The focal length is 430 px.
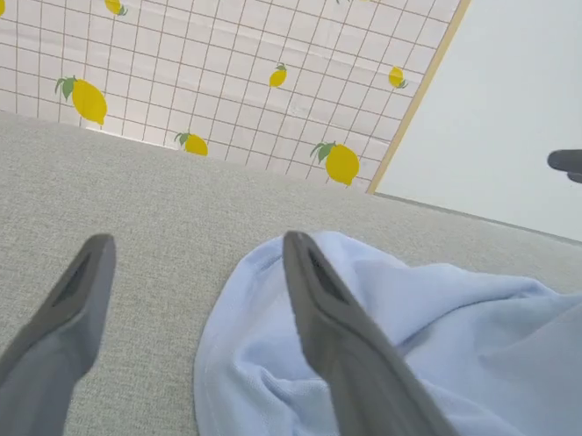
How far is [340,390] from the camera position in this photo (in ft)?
0.257

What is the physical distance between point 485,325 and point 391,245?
118 mm

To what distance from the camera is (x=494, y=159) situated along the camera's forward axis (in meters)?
1.285

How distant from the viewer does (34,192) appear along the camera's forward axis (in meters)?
0.291

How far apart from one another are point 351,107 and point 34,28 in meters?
0.690

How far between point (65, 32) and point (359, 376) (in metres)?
0.958

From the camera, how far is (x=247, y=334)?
22.0cm

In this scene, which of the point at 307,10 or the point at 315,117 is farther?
the point at 315,117

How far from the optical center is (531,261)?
19.24 inches

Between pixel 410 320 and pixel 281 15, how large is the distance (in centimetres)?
74.3

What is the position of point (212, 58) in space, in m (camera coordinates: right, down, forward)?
(-0.159, -0.333, 0.878)

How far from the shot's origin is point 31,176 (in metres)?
0.308

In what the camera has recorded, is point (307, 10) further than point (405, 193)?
No

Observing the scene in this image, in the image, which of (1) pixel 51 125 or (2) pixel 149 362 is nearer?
(2) pixel 149 362

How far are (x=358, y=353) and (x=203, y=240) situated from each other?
0.811ft

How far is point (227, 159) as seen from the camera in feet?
3.258

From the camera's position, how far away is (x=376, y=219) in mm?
450

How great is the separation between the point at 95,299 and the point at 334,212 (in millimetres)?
359

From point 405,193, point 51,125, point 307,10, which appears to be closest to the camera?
point 51,125

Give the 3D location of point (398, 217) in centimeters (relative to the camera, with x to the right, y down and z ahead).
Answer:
(10.6, -0.1, 48.1)

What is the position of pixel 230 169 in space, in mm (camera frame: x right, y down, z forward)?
(-63, -51, 448)

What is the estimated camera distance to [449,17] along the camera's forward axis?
2.984 feet

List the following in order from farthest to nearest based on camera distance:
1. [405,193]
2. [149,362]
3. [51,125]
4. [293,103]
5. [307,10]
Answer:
[405,193] > [293,103] > [307,10] > [51,125] > [149,362]
